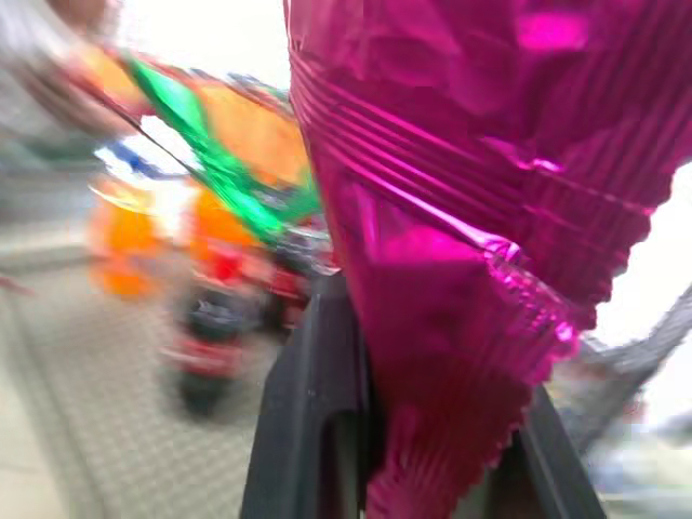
Query: What's the distance to the spot at <327, 308> from the camera position? In centimetres, please. Answer in JSON.
Result: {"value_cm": 6.8}
Query: What's the distance to the spot at <529, 456> from the camera position? In centimetres, please. Answer in JSON.
Result: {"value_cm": 5.7}
Query: What's the distance to the spot at <374, 386> from the camera position? In centimetres, please. Answer in JSON.
Result: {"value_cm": 6.3}
Query: What's the distance to the spot at <654, 22> from the camera position? In centimetres, please. Answer in JSON.
Result: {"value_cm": 4.4}
Query: What's the distance to the spot at <362, 370> from the camera position? In centimetres, please. Answer in JSON.
Result: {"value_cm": 6.0}
Query: What's the distance to the spot at <275, 424> from the camera position? In centimetres, please. Answer in JSON.
Result: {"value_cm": 5.8}
Query: From the camera, how far is the spot at <403, 452>? In centimetres, please. Answer in JSON.
Result: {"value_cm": 6.3}
